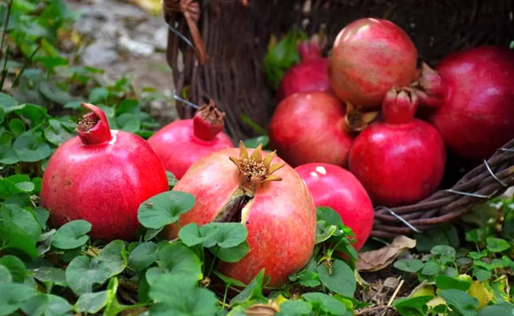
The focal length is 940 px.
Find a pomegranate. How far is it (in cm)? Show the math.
Position in the image: (254, 208)
Opposite edges: (202, 158), (306, 263)
Size in pixels = √((306 - 202)² + (263 - 158)²) = 148 px
Actual size ≈ 9.0 cm
Depth = focal length · actual size / size in pixels = 940 · 9.0 / 148 = 57.2 cm
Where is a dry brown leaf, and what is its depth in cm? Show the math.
Position in the image: (384, 254)
Opposite edges: (357, 268), (414, 239)
Size in pixels = √((414 - 357)² + (268 - 239)²) = 64 px
Actual size ≈ 4.7 cm
Depth = focal length · actual size / size in pixels = 940 · 4.7 / 64 = 69.0 cm
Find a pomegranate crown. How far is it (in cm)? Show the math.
Position in the image: (256, 165)
Opposite edges: (230, 156), (282, 178)
Size in pixels = √((282 - 230)² + (178 - 156)²) = 56 px
Actual size ≈ 3.4 cm
Depth = focal length · actual size / size in pixels = 940 · 3.4 / 56 = 57.1 cm
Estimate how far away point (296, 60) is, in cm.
88.0
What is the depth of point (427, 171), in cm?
71.2
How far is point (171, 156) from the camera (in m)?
0.686
